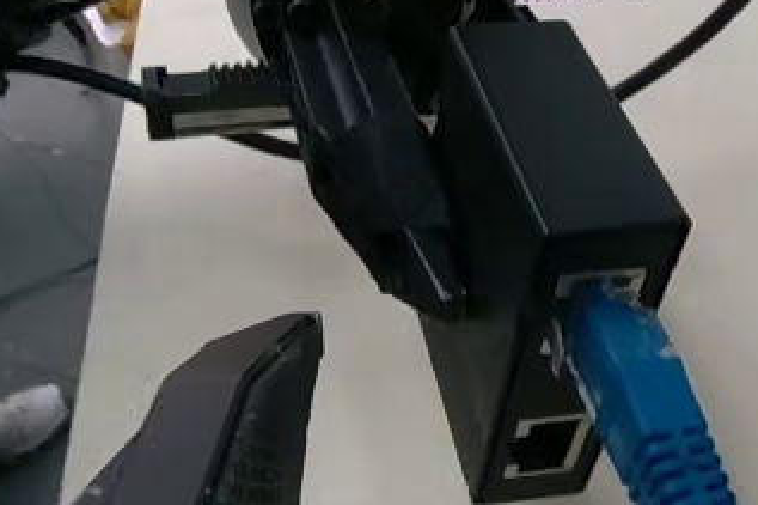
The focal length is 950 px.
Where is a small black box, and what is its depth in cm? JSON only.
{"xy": [560, 197], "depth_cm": 12.4}
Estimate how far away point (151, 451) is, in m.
0.07
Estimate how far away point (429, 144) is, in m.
0.15
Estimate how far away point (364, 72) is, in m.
0.16
